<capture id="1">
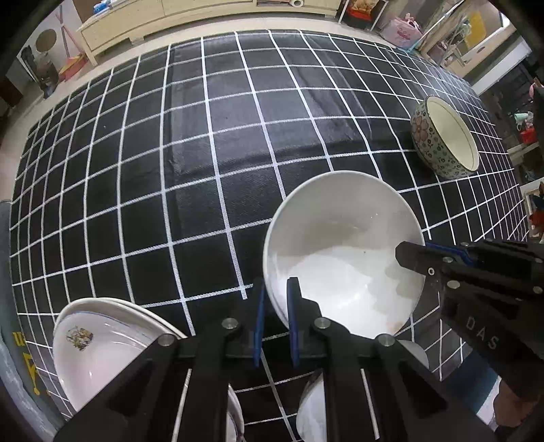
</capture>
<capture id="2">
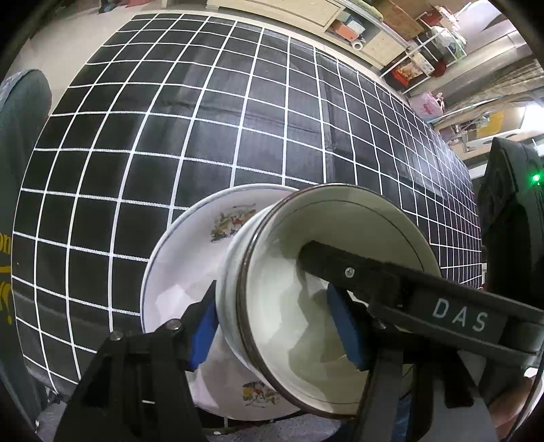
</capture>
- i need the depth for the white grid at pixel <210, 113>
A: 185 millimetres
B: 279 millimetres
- A: 185 millimetres
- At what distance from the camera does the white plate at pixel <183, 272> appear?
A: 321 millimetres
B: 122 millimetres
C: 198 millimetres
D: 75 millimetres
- B: 122 millimetres
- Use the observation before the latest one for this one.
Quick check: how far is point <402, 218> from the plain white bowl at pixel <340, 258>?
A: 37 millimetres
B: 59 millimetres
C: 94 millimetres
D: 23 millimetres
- B: 59 millimetres
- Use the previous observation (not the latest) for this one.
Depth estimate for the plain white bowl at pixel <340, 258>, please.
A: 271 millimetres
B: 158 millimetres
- B: 158 millimetres
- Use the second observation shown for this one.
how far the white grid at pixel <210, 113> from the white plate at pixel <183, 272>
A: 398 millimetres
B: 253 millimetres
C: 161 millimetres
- C: 161 millimetres
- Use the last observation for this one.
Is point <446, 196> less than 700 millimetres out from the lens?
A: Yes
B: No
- A: Yes
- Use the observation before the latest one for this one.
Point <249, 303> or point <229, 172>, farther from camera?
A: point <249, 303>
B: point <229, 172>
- B: point <229, 172>
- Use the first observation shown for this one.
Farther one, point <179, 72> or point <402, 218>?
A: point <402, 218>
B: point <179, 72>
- B: point <179, 72>
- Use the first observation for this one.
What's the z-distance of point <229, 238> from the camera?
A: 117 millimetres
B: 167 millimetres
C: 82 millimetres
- B: 167 millimetres
